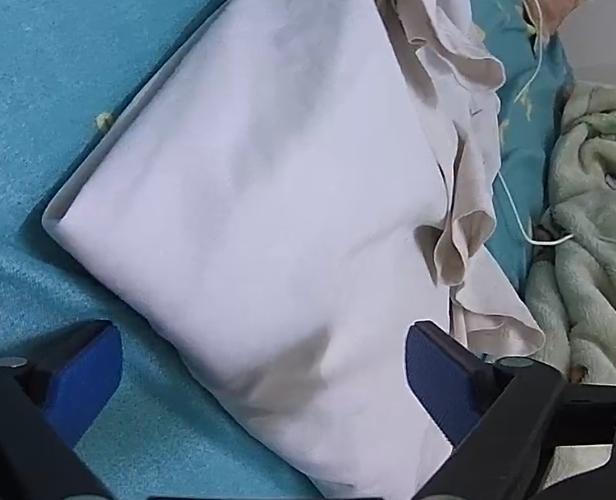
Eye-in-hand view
Please report how much more distance separates the camera from the point at column 304, row 49 than from the point at column 216, row 190. (in centimeters)
Answer: 2.9 centimetres
What's the distance between the point at column 253, row 84 and the point at column 0, row 144?
Options: 3.7 centimetres | 7.5 centimetres | 0.9 centimetres | 1.8 centimetres
Answer: 7.5 centimetres
Can you tell how far the point at column 245, row 286 is from the camera?
Options: 10.4 centimetres | 16.7 centimetres | 27.0 centimetres
Answer: 16.7 centimetres
whats closer to the camera the point at column 514, row 231 or the point at column 336, row 376
Options: the point at column 514, row 231 | the point at column 336, row 376
Answer: the point at column 336, row 376
Looking at this photo, what's the depth of the point at column 0, row 144?
Options: 15.2 centimetres | 24.4 centimetres | 39.2 centimetres | 9.5 centimetres
Answer: 15.2 centimetres
I want to know how far the point at column 253, row 84 is from the camera.
Options: 9.5 centimetres | 17.7 centimetres
Answer: 17.7 centimetres
